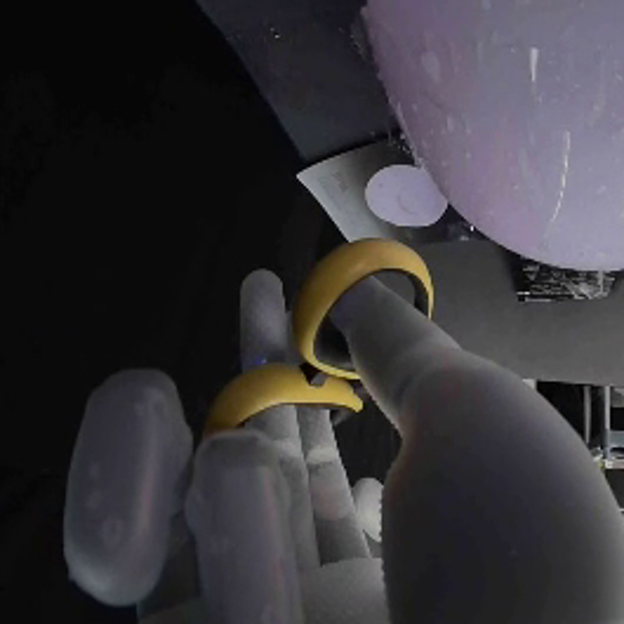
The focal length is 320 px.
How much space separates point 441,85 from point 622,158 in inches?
2.23

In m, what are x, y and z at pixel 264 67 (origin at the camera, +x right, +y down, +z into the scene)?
(-0.043, -0.160, 0.241)

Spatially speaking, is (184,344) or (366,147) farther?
(184,344)

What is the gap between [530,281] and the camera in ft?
1.124

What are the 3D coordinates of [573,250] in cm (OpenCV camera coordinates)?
(9.3, -2.4, 9.2)

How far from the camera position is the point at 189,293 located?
0.511 meters

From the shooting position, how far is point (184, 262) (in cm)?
50.9

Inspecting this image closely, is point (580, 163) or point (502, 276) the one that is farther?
point (502, 276)

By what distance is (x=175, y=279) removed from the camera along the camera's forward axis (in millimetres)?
495

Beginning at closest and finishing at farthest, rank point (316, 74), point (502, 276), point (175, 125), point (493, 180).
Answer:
1. point (493, 180)
2. point (316, 74)
3. point (502, 276)
4. point (175, 125)

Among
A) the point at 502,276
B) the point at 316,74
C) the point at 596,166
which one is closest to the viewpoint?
the point at 596,166

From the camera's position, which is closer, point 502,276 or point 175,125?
point 502,276

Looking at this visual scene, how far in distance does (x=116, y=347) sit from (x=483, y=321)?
55.0cm

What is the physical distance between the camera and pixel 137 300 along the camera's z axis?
17.85 inches

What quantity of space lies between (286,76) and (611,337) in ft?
1.662

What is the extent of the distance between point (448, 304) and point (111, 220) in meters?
0.505

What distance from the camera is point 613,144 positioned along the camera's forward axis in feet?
0.193

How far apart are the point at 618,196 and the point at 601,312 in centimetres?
39.2

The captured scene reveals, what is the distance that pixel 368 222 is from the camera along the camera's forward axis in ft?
1.161

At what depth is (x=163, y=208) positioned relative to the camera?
481 millimetres

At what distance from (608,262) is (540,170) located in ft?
0.164

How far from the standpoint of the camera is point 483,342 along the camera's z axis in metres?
0.491

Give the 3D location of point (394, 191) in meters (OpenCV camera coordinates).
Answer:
(0.077, -0.098, 0.307)
